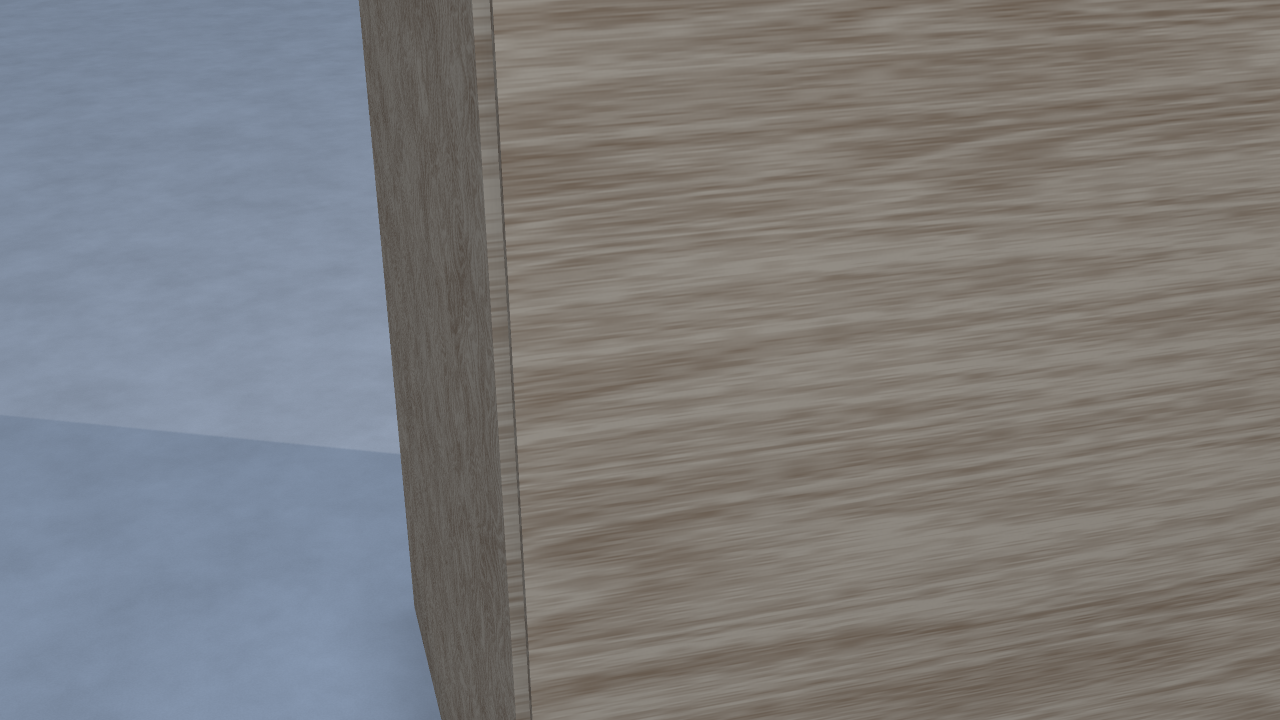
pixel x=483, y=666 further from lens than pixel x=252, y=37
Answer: No
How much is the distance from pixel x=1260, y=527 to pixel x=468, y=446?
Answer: ~22.6 centimetres
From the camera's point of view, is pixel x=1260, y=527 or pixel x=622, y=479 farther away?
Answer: Pixel x=1260, y=527
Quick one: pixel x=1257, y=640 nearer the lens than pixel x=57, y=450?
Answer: Yes
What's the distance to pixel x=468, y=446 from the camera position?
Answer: ~40.5 centimetres
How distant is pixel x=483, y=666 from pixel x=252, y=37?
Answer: ~176.5 centimetres
